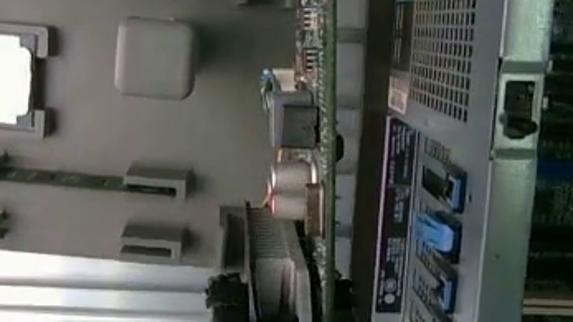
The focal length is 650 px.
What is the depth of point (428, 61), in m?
0.302
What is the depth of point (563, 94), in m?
0.369
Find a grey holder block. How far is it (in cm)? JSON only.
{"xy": [144, 243], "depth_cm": 37.4}
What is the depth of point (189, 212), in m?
0.394
